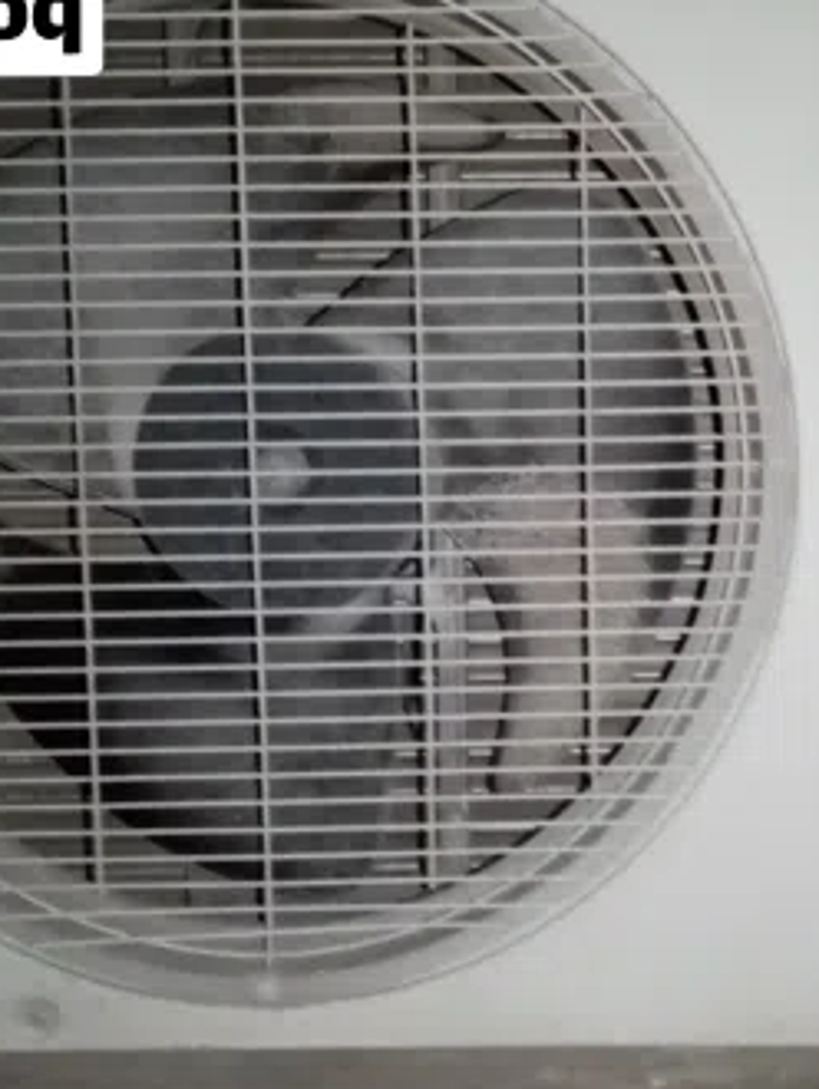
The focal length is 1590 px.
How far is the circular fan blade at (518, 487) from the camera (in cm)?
69.5
